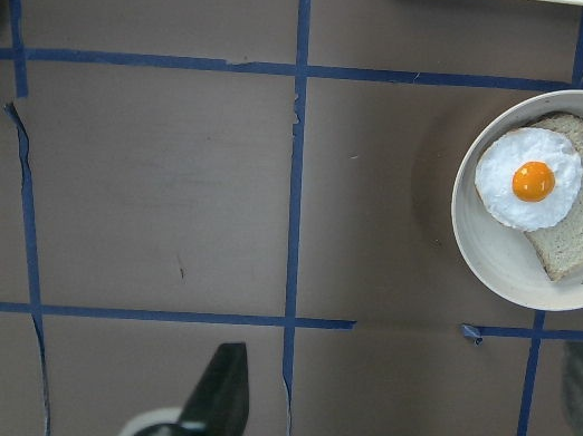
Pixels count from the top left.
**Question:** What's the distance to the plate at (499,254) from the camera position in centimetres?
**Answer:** 48.1 centimetres

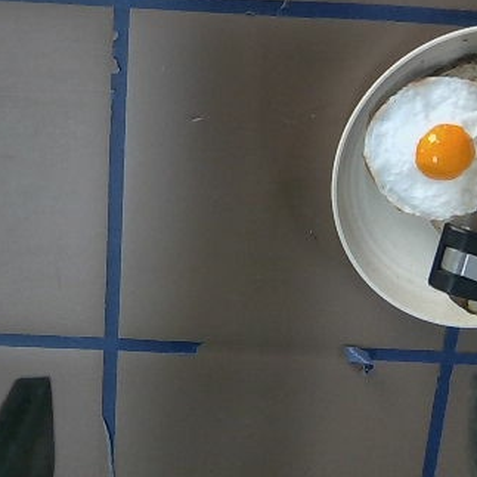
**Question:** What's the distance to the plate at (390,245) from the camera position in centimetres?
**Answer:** 46.2 centimetres

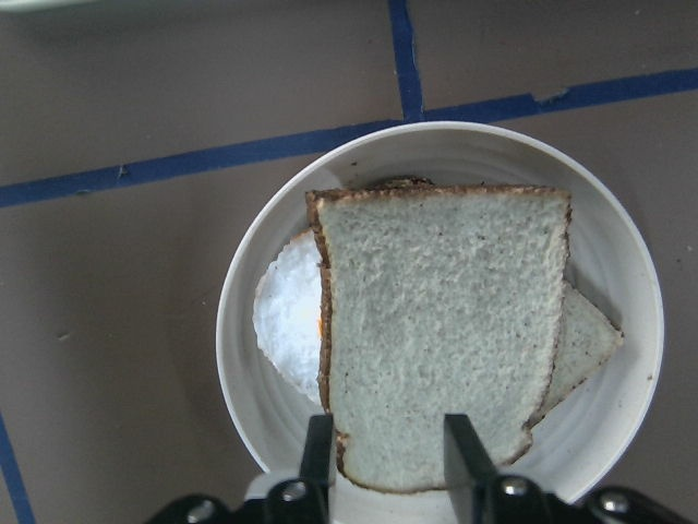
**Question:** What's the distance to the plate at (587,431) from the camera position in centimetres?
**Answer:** 24.5 centimetres

